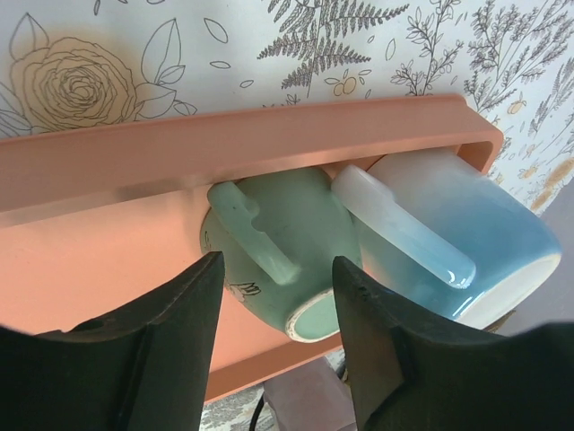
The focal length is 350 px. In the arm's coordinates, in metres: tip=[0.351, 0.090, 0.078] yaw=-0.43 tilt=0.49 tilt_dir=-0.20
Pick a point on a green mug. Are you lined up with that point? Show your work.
Green mug: pixel (280, 226)
Spot straight below the gripper: (276, 261)
Error right in the picture ≈ 0.006 m
Error up in the picture ≈ 0.011 m
Picture right, in the arm's axes = (cos(yaw), sin(yaw)) = (cos(-0.43), sin(-0.43)) = (0.909, -0.417)
Picture up, in the arm's axes = (-sin(yaw), cos(yaw)) = (0.417, 0.909)
Move = error right · picture right + error up · picture up = 0.006 · (0.909, -0.417) + 0.011 · (0.417, 0.909) = (0.010, 0.007) m
Target = tip + move = (0.351, 0.090) + (0.010, 0.007) = (0.361, 0.097) m
Length of the move = √(0.010² + 0.007²) = 0.012 m
Lined up (within 0.02 m)? 0.012 < 0.02, so yes
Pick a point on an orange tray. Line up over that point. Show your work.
Orange tray: pixel (104, 204)
Spot straight below the gripper: (276, 261)
Error right in the picture ≈ -0.055 m
Error up in the picture ≈ 0.034 m
Picture right, in the arm's axes = (cos(yaw), sin(yaw)) = (cos(-0.43), sin(-0.43)) = (0.909, -0.417)
Picture up, in the arm's axes = (-sin(yaw), cos(yaw)) = (0.417, 0.909)
Move = error right · picture right + error up · picture up = -0.055 · (0.909, -0.417) + 0.034 · (0.417, 0.909) = (-0.036, 0.054) m
Target = tip + move = (0.351, 0.090) + (-0.036, 0.054) = (0.315, 0.144) m
Length of the move = √((-0.036)² + 0.054²) = 0.065 m
Lined up before moving (within 0.02 m)? 0.065 ≥ 0.02, so no
